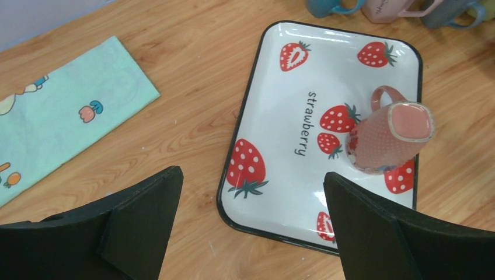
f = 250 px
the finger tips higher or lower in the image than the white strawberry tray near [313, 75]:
lower
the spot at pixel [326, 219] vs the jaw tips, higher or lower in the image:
lower
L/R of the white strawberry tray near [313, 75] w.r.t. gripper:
right
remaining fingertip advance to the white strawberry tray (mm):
273
